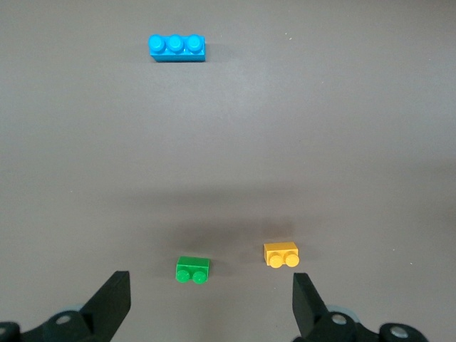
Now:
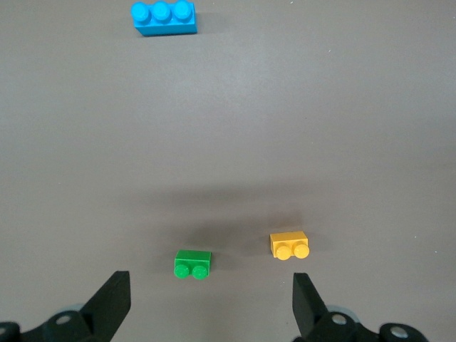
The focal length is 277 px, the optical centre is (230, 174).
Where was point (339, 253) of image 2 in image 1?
[326, 262]
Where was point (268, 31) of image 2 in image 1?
[269, 63]
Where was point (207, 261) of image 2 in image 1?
[206, 267]
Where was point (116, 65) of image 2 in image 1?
[130, 86]
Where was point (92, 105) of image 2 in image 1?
[107, 122]
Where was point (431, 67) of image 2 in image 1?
[410, 100]
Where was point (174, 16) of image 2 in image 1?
[186, 48]
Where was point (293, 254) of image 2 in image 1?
[284, 262]
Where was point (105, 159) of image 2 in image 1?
[115, 171]
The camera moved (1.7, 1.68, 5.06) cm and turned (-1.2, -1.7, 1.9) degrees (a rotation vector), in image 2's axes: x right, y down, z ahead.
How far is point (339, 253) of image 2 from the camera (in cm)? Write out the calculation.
Same point in image 1: (326, 262)
Lens distortion: small
Corrected for the turn = (326, 262) rotated by (1.2, 1.7, -1.9) degrees = (337, 253)
Disparity in x = 337 - 339 = -2 px, too small to triangulate
Estimated depth: about 53.2 cm
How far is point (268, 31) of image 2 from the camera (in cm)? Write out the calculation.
Same point in image 1: (269, 63)
Lens distortion: small
Corrected for the turn = (269, 63) rotated by (1.2, 1.7, -1.9) degrees = (274, 54)
Disparity in y = 54 - 31 = 23 px
Pixels from centre = 54 - 174 = -120 px
Depth = (focal length * move down - pixels from centre * move ahead) / disparity = (277 * 1.68 - (-120) * 5.06) / 23 = (465.36 - (-607.2)) / 23 = 1072.56 / 23 = 46.6 cm
